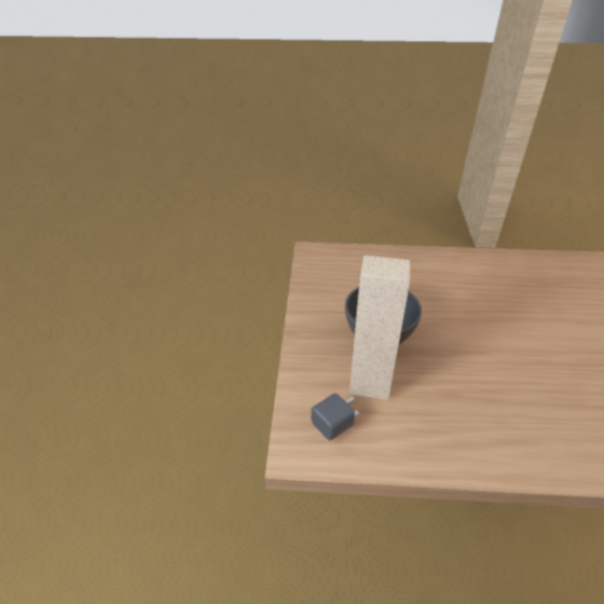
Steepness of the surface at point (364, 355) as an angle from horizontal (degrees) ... 90
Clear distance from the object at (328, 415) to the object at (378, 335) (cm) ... 2.0
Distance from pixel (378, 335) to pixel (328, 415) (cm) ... 12.2
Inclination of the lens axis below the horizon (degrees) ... 41
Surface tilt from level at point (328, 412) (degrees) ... 1
